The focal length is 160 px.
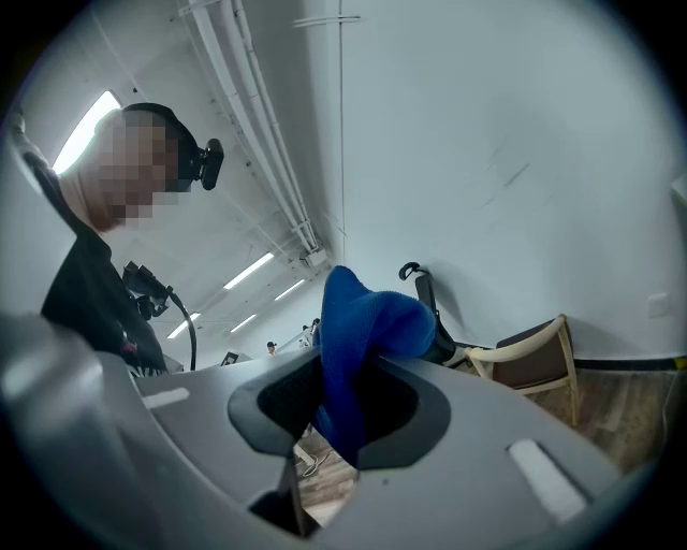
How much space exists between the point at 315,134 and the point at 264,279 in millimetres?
4717

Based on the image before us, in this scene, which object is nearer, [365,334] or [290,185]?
[365,334]

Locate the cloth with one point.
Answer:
(360, 345)

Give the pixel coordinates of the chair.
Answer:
[531, 360]

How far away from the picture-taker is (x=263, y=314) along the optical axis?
20.555 ft

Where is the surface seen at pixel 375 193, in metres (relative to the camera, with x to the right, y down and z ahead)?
(0.284, -0.636, 1.284)

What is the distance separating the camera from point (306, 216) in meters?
2.74

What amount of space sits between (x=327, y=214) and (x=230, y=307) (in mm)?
4824

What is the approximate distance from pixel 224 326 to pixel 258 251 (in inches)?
155.54

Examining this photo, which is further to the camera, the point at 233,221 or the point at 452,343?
the point at 233,221

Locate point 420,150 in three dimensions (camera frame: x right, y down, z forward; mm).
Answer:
(405, -608, 678)

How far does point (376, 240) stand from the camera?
72.67 inches

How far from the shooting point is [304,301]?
21.173ft

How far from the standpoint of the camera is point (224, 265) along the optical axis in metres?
3.50

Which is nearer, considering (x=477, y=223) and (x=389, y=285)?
(x=477, y=223)

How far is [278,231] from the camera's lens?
385.5cm

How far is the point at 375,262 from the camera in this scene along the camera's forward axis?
7.698 ft

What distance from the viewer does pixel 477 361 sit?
48.8 centimetres

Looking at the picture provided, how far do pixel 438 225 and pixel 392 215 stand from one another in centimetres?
44.7
